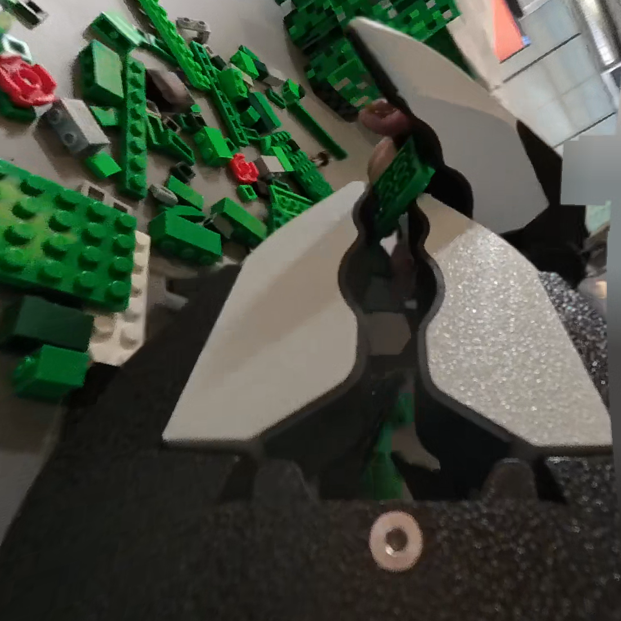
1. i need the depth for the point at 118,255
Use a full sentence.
Measured from the camera, the point at 118,255 is 5.5 in away.
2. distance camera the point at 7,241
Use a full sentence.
The photo places the point at 7,241 at a depth of 4.6 in.
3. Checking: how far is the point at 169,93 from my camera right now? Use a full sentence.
The distance from the camera to the point at 169,93 is 7.5 in.
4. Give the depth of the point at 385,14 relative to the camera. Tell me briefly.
The camera depth at the point at 385,14 is 13.8 in.
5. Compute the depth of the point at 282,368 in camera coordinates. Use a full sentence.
The point at 282,368 appears at a camera distance of 3.1 in.
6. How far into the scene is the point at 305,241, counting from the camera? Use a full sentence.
Judging by eye, the point at 305,241 is 4.1 in from the camera.
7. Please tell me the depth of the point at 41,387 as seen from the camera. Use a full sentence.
In this image, the depth of the point at 41,387 is roughly 4.5 in.
